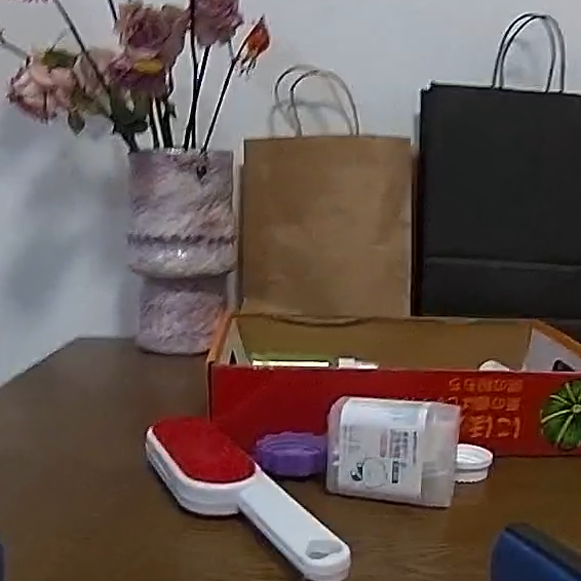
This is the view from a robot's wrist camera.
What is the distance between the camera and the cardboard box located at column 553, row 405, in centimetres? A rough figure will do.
~56 cm
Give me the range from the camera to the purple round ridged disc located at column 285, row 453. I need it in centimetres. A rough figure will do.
~53 cm
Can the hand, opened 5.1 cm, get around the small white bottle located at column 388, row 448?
no
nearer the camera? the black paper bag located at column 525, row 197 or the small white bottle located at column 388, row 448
the small white bottle
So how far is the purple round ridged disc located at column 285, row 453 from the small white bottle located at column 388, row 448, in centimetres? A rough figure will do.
~8 cm
